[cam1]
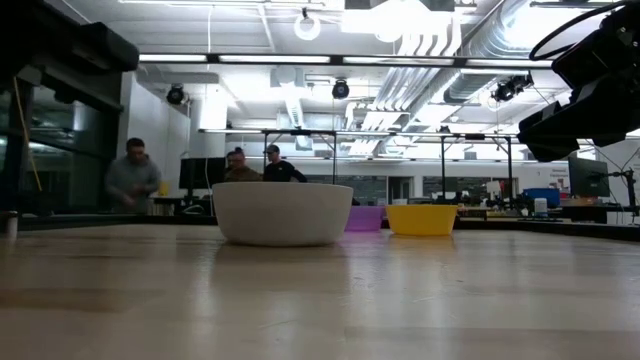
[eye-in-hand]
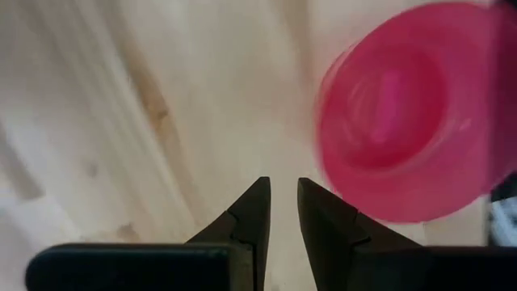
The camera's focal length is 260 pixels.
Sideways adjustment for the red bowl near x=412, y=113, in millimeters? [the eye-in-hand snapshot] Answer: 96 millimeters to the right
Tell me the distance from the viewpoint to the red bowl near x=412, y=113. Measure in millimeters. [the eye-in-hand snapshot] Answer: 182 millimeters
